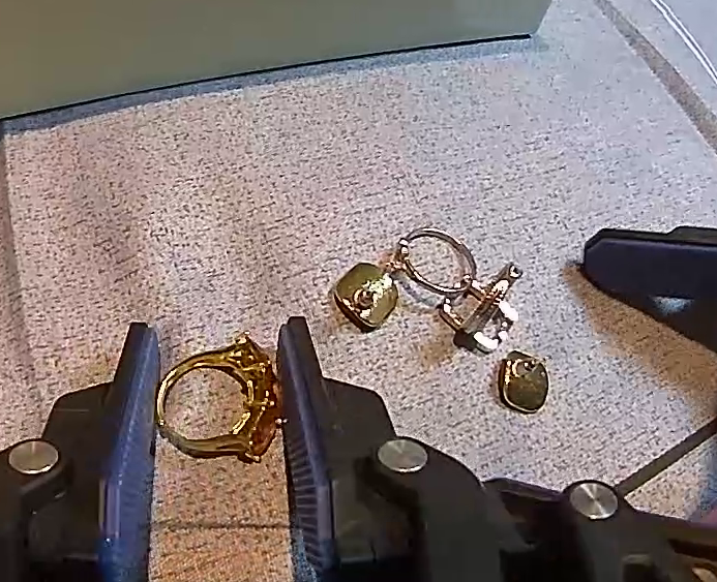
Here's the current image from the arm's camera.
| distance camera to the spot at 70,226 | 5 inches |
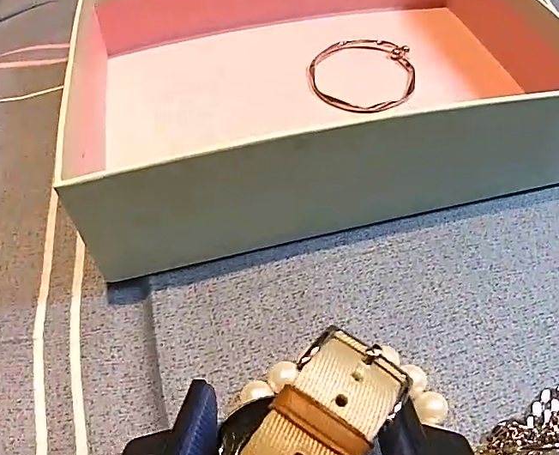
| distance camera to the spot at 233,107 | 9 inches |
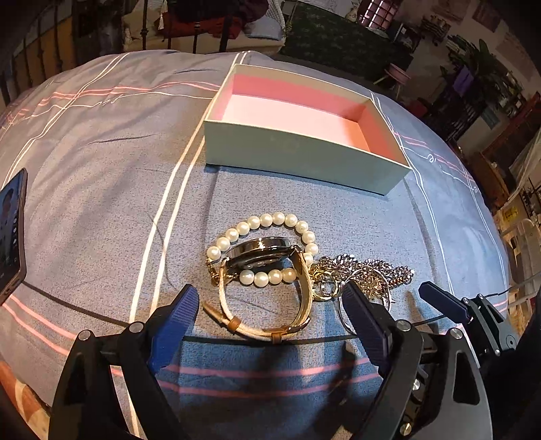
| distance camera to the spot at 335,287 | 6 inches |
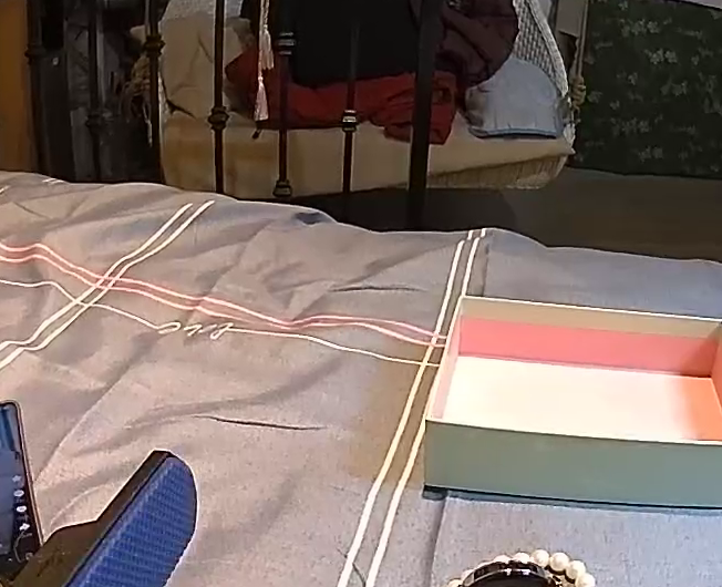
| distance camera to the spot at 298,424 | 17 inches |
